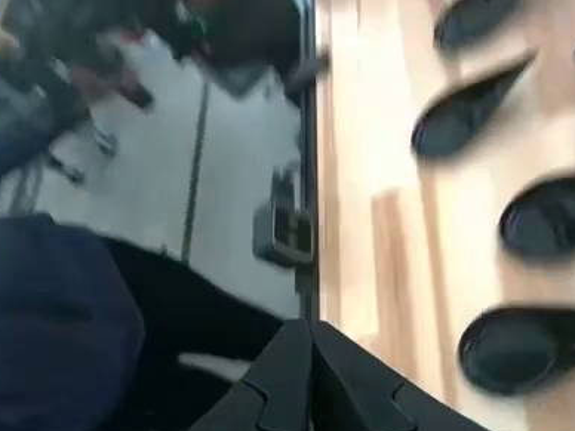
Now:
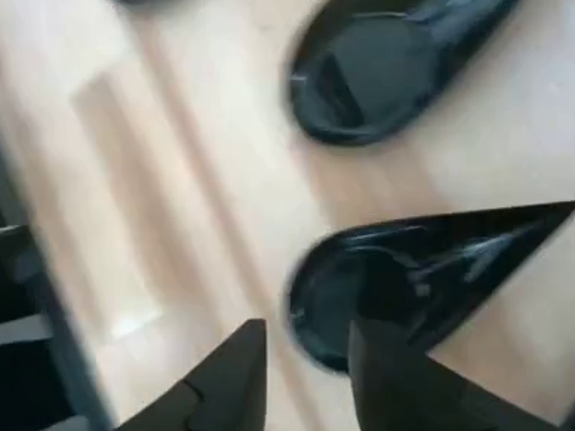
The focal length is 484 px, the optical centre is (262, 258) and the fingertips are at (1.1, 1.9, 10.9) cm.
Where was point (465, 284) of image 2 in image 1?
[574, 350]
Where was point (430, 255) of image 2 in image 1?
[558, 330]
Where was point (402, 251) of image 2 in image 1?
[543, 321]
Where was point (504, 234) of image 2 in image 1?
out of view
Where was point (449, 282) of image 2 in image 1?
[564, 347]
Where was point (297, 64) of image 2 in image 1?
[512, 206]
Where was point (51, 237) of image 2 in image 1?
[325, 279]
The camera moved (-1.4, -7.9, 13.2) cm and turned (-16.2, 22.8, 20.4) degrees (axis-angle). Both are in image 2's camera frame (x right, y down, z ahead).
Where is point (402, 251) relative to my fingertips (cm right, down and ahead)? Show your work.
Match in image 1: (543, 321)
Lens distortion: small
Without the rotation = (543, 321) rotated by (16.2, -22.8, -20.4) degrees = (311, 125)
Shift in y = 125 - 251 = -126 px
Pixels from centre = 125 - 258 = -133 px
Depth = (focal length * move down - pixels from centre * move ahead) / shift = (484 * (-7.9) - (-133) * 13.2) / (-126) = (-3823.6 - (-1755.6)) / (-126) = -2068 / (-126) = 16.4 cm
Right of the camera = (x - centre x) * depth / focal length = (402 - 262) * 16.4 / 484 = 4.7 cm
Down from the camera = (y - centre y) * depth / focal length = (251 - 258) * 16.4 / 484 = -0.2 cm
From the fingertips = (right, down, depth) - fingertips = (4.7, -0.2, 16.4) - (1.1, 1.9, 10.9) = (3.6, -2.1, 5.5) cm
Between the fingers? no
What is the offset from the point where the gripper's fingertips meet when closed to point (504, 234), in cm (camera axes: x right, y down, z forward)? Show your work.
Match in image 1: out of view, so can't triangulate
Depth ~ 14.1 cm
Right of the camera = (x - centre x) * depth / focal length = (504 - 262) * 14.1 / 484 = 7.0 cm
Down from the camera = (y - centre y) * depth / focal length = (234 - 258) * 14.1 / 484 = -0.7 cm
From the fingertips = (right, down, depth) - fingertips = (7.0, -0.7, 14.1) - (1.1, 1.9, 10.9) = (5.9, -2.6, 3.2) cm
Between the fingers? no
